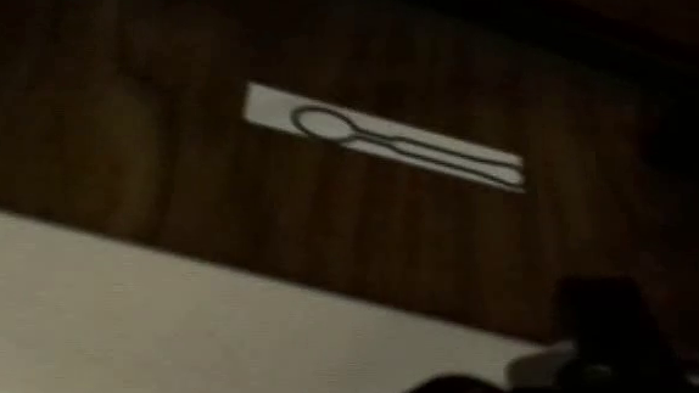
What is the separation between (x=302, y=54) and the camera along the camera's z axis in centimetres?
22.8

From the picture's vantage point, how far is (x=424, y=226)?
0.202m

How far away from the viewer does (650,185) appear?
23.7 centimetres

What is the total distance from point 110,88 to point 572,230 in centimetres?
11.2

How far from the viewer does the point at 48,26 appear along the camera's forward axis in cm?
20.8

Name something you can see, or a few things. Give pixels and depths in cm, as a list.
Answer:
- white label (384,135): 21.8 cm

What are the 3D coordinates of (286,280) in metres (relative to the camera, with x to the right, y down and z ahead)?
(-0.012, 0.017, 0.181)

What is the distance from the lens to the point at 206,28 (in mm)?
222

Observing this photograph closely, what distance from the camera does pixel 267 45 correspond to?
8.87 inches

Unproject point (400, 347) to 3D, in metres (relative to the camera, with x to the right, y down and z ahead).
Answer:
(0.010, 0.030, 0.177)

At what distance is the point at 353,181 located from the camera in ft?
0.670

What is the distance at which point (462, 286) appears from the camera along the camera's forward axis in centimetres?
19.4

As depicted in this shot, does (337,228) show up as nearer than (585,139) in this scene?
Yes

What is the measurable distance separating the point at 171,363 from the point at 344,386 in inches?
1.25

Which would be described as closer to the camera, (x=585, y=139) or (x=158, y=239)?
(x=158, y=239)

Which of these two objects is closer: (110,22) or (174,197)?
(174,197)

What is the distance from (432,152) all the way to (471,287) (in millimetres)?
40

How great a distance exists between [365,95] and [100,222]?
0.076 m
